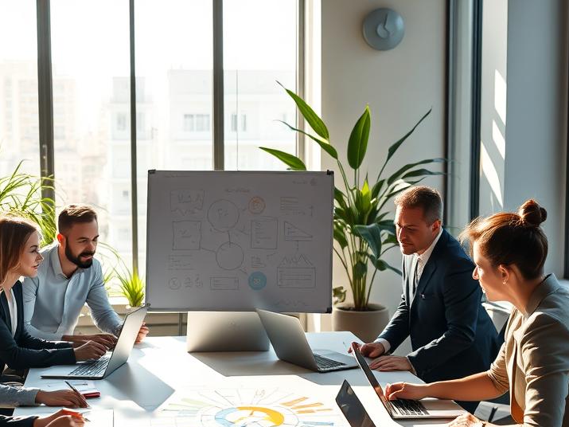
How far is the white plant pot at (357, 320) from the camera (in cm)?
577.3
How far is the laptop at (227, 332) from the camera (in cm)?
354.7
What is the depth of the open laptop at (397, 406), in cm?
263.3
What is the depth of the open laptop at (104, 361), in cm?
314.1
